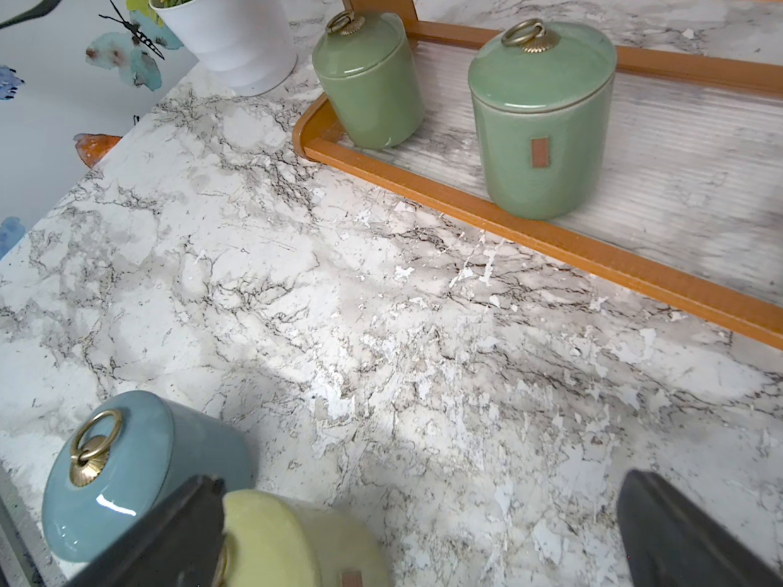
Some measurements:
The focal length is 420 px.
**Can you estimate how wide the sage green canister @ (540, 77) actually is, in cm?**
Somewhere near 7.5 cm.

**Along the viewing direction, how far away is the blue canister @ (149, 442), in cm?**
It's about 21.1 cm away.

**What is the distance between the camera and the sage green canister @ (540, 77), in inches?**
Roughly 8.7 in.

